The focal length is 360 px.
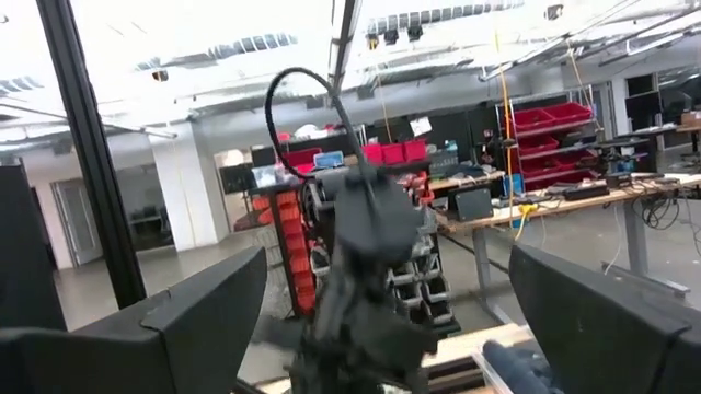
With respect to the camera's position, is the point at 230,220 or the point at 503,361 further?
the point at 230,220

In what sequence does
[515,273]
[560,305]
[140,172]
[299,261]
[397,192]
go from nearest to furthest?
[560,305] → [515,273] → [397,192] → [299,261] → [140,172]

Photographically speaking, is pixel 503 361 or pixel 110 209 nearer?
pixel 503 361

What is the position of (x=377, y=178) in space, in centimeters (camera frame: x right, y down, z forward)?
(2.1, -1.7, 28.3)

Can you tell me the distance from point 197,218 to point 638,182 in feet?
17.643

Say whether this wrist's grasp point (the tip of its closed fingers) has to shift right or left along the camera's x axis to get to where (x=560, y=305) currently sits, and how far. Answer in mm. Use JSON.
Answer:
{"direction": "right", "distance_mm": 39}

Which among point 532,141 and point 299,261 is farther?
point 532,141

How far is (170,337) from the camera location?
60 millimetres

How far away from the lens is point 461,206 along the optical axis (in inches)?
96.87

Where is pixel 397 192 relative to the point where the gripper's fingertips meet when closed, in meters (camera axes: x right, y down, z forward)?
(0.025, -0.025, 0.168)

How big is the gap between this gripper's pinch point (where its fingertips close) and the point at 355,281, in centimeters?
15.5

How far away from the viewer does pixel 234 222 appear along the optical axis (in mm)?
5539

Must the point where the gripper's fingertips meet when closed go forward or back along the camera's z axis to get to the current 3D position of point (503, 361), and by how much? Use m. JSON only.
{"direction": "forward", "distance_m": 0.381}

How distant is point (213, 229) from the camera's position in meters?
5.504

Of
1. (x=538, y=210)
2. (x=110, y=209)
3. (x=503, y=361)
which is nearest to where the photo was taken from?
(x=503, y=361)

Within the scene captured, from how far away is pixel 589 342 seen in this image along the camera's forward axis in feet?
0.244

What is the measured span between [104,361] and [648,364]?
87 mm

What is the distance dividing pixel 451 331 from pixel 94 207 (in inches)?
90.46

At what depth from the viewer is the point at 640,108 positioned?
525.4 cm

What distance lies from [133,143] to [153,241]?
60.69 inches

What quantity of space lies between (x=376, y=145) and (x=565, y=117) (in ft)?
14.369

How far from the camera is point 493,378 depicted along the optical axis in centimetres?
47.9

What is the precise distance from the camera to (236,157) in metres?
5.485

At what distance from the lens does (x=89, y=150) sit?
57.3cm

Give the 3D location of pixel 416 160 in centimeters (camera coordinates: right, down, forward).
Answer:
(45.3, -27.6, 246.1)

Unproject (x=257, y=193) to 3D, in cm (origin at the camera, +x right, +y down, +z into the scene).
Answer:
(-76.8, -5.7, 290.6)

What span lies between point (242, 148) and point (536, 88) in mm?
4751
